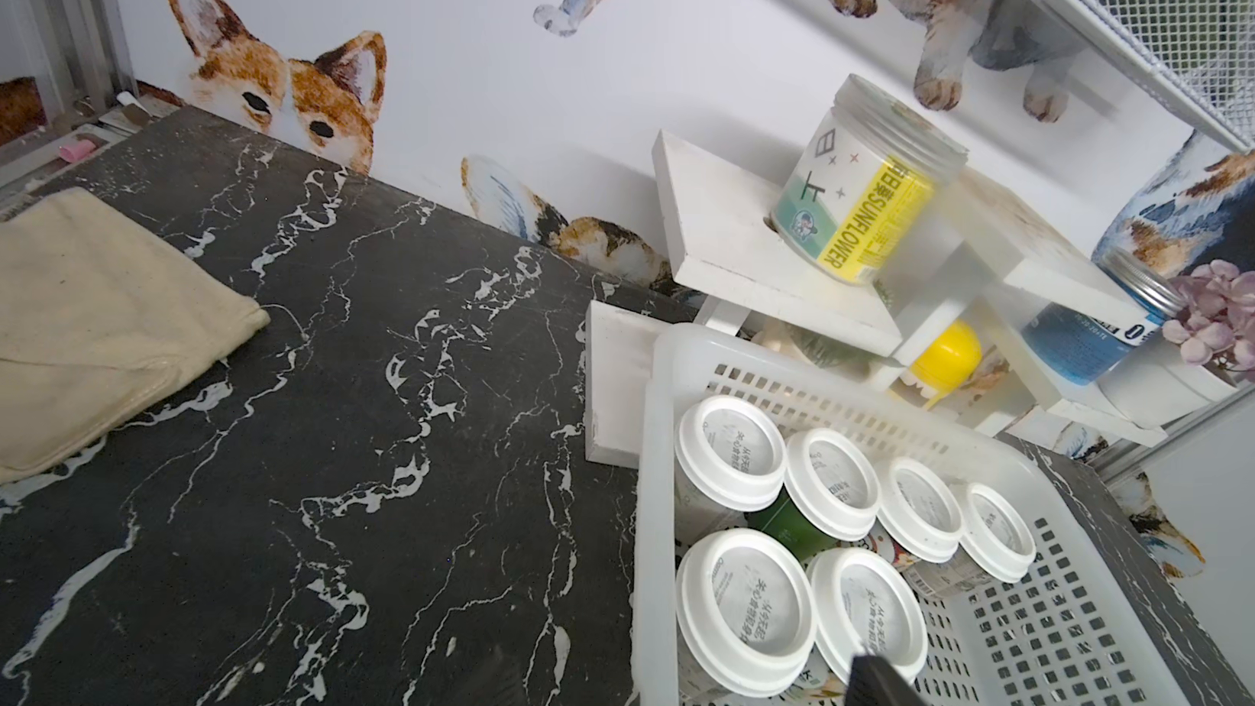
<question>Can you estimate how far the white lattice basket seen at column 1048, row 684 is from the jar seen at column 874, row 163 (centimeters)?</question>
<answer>34.6 centimeters</answer>
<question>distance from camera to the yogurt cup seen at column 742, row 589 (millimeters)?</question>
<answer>244 millimeters</answer>
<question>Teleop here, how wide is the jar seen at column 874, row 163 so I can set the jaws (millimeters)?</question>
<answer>75 millimeters</answer>
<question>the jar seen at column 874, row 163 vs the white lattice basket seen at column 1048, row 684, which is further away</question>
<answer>The white lattice basket</answer>
